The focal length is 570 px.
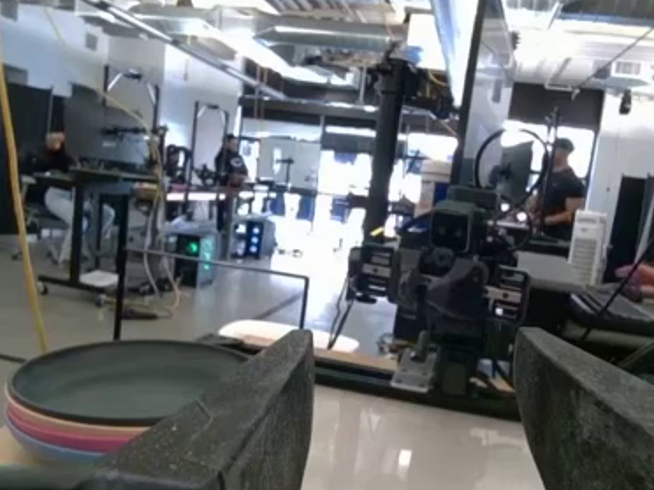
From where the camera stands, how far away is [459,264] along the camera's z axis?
1.871 feet

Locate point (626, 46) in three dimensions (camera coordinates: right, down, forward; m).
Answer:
(2.598, -1.721, 4.777)

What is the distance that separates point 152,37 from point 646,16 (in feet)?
13.103

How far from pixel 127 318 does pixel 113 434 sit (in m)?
3.390

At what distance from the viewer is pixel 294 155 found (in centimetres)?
503.3

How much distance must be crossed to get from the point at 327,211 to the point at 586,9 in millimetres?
2514

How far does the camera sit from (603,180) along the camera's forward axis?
16.381 ft

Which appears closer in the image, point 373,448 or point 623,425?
point 623,425

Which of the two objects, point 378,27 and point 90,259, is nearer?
point 90,259

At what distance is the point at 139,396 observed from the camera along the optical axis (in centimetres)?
49.6

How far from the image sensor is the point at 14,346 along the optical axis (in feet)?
9.753

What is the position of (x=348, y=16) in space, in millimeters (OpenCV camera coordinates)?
(201, -1978, 4976)

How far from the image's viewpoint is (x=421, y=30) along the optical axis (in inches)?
193.78

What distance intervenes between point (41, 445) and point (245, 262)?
4770 mm

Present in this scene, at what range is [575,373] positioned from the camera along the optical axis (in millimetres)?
80

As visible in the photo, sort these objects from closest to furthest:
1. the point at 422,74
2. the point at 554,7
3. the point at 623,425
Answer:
the point at 623,425 → the point at 422,74 → the point at 554,7

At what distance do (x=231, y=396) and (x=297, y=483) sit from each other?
0.025m

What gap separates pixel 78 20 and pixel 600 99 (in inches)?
190.23

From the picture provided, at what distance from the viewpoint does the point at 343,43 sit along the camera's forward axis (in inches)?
199.50

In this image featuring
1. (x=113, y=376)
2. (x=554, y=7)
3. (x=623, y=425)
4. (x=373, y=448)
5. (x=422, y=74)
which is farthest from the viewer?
(x=554, y=7)

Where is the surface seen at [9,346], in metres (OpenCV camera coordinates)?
(-1.603, 0.520, 2.967)

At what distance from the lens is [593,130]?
5068 mm

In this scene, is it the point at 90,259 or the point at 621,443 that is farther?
the point at 90,259
